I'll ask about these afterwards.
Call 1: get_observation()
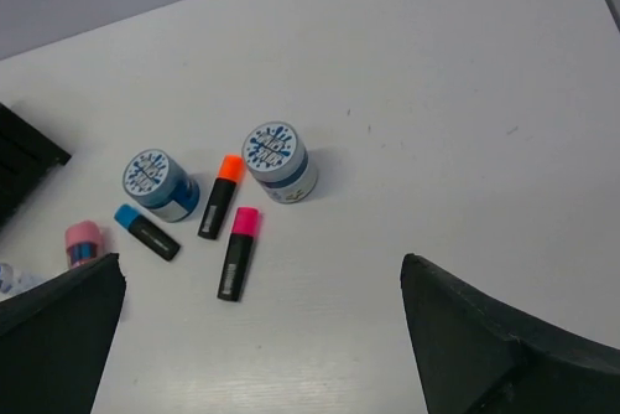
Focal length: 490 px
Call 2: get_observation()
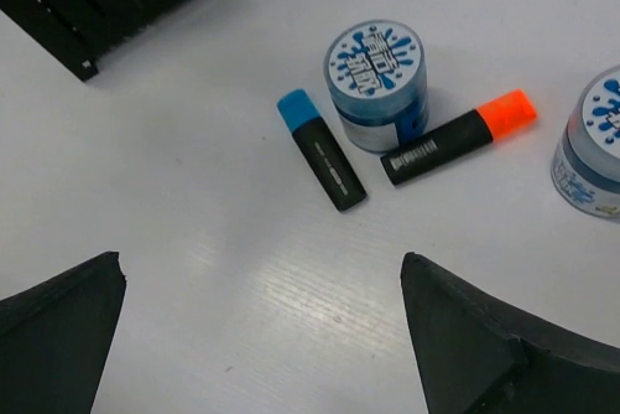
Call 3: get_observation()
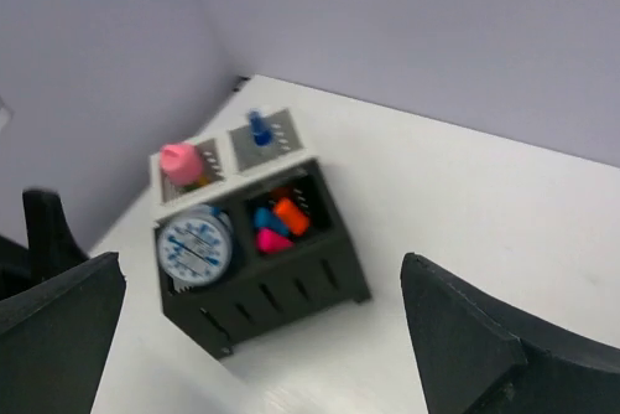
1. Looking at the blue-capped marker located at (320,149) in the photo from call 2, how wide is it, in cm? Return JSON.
{"value_cm": 2.5}
